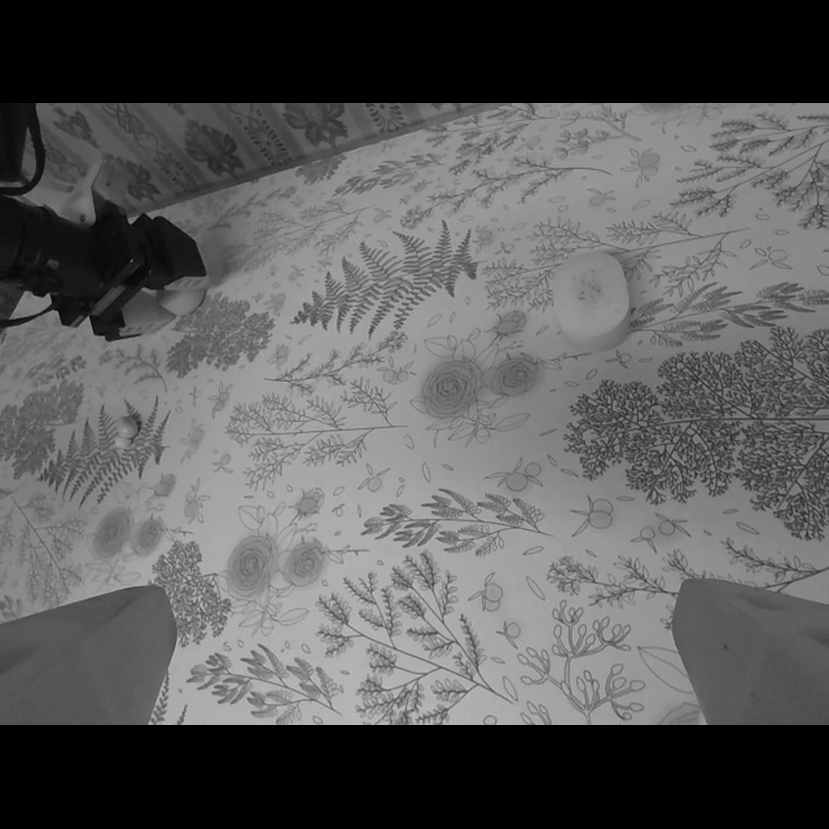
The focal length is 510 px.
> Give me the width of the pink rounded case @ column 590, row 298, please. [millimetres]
about 40 mm
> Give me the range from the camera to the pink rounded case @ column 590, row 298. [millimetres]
about 280 mm
